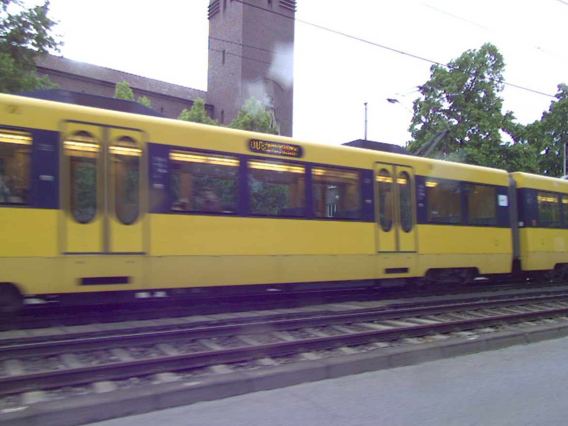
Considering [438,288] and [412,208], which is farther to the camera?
[438,288]

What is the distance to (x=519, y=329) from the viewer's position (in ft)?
25.6

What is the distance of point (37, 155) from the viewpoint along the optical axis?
9142mm

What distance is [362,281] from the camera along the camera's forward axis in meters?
11.5

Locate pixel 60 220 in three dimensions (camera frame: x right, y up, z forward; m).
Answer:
(-3.54, -0.10, 7.14)

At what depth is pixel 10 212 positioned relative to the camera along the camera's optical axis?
670 centimetres

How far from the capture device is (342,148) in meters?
11.3

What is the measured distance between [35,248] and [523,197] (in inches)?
592

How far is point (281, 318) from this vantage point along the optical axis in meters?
8.91

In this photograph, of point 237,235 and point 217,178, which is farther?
point 217,178

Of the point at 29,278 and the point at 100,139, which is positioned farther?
the point at 100,139

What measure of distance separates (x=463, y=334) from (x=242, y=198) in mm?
4649

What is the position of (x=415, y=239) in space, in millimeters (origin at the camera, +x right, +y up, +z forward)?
(3252, -666, 12499)

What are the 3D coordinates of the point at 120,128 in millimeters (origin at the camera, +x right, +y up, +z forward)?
(-2782, 1394, 7887)

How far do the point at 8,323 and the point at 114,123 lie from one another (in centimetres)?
358

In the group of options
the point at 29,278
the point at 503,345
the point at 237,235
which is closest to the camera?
the point at 29,278

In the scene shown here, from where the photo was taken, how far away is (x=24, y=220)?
679 centimetres

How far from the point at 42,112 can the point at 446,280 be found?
13894mm

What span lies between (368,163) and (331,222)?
74.6 inches

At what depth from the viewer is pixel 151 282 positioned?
8138 mm

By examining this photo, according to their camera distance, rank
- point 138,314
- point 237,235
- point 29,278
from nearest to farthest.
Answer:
point 29,278, point 138,314, point 237,235

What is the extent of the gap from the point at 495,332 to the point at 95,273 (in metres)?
6.25

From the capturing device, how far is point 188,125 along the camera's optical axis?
8781 millimetres
